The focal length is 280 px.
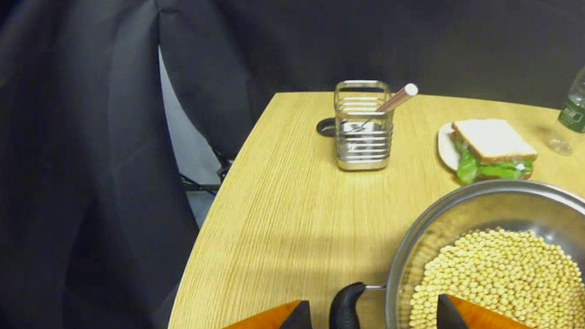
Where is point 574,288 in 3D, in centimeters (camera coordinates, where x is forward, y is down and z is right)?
(13.0, 14.6, 26.4)

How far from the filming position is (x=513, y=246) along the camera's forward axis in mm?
201

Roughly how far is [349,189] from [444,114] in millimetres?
275

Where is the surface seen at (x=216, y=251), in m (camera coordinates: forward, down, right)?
(0.292, 0.109, -0.092)

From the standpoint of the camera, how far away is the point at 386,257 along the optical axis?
0.250m

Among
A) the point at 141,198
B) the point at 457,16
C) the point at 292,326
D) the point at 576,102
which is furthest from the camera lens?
the point at 141,198

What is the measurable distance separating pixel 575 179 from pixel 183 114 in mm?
836

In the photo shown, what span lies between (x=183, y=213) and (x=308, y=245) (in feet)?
1.584

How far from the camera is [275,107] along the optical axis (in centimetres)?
54.0

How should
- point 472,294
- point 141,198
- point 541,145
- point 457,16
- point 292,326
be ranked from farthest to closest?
point 141,198 > point 457,16 > point 541,145 > point 472,294 > point 292,326

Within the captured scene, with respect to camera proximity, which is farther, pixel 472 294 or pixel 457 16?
pixel 457 16

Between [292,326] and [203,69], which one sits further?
[203,69]

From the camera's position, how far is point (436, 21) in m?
0.435

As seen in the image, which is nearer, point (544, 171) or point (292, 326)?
point (292, 326)

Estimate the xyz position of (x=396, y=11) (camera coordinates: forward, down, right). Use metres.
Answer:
(0.452, -0.364, 0.188)

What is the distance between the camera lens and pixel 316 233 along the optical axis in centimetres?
28.9

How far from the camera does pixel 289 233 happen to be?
0.295 meters

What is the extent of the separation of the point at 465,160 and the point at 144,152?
61.2cm

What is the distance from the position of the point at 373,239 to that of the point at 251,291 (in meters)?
0.143

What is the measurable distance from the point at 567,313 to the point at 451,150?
0.301 metres

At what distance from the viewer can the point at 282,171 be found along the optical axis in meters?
0.379

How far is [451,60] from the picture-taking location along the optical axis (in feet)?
1.590

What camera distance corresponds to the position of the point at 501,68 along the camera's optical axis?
0.447 metres
